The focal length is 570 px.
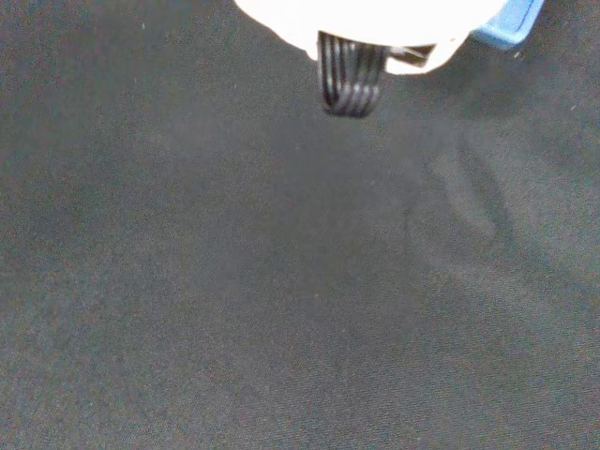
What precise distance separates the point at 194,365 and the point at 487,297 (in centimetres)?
11.5

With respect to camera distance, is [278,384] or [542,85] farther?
[542,85]

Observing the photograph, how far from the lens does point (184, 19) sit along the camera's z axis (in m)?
0.234

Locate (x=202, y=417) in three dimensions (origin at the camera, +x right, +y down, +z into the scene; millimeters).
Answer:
(-36, 70, 210)

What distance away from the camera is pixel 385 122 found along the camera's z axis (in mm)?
234

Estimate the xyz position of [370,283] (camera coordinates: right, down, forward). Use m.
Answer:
(0.027, 0.023, 0.223)

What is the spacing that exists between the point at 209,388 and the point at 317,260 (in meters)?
0.062

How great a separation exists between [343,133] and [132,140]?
8.3cm

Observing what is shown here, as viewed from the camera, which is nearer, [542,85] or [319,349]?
[319,349]

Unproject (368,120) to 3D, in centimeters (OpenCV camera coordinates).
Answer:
(2.7, -4.3, 23.3)

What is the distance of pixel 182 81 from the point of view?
0.754 feet

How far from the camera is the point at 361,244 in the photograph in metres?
0.225

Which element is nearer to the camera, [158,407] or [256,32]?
[158,407]

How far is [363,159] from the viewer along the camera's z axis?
23.1 centimetres

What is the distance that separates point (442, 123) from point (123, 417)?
16.8 cm

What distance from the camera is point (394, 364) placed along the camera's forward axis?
0.717 ft

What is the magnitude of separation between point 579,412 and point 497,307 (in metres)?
0.050

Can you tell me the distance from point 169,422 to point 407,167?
0.133m

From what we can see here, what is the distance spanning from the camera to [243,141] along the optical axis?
8.97 inches

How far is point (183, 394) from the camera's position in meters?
0.211

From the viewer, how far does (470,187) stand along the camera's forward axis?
9.15 inches
